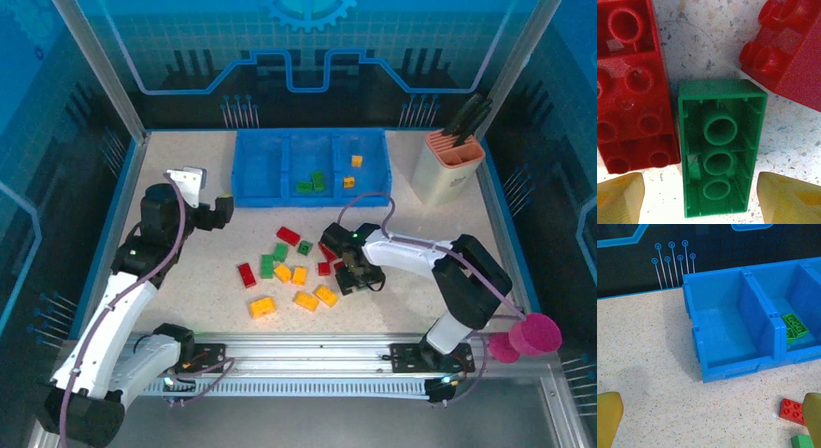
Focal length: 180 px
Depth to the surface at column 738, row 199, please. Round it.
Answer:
Looks like 9 cm.
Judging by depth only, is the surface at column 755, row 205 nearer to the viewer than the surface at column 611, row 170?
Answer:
No
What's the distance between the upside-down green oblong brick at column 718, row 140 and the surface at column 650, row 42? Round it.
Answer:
Straight line: 4 cm.
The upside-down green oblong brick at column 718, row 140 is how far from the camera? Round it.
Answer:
That's 7 cm.
